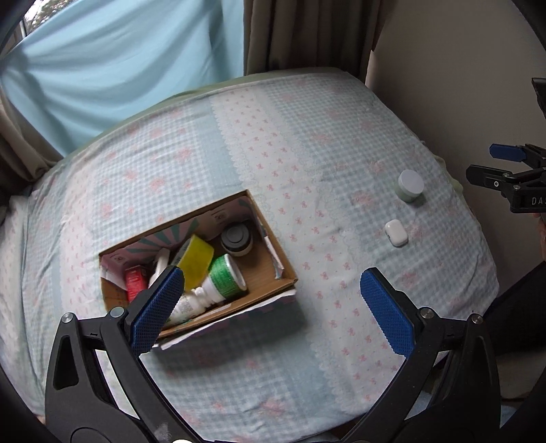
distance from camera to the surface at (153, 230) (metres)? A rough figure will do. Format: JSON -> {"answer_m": 0.31}
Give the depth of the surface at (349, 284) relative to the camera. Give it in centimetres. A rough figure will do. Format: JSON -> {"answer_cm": 35}
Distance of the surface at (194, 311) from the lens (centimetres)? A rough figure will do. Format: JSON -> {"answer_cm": 29}
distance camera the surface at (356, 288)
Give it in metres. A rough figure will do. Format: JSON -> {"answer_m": 0.35}
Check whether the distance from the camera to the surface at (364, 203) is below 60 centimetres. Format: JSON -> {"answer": true}
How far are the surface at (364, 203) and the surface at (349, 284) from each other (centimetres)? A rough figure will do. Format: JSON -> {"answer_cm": 18}
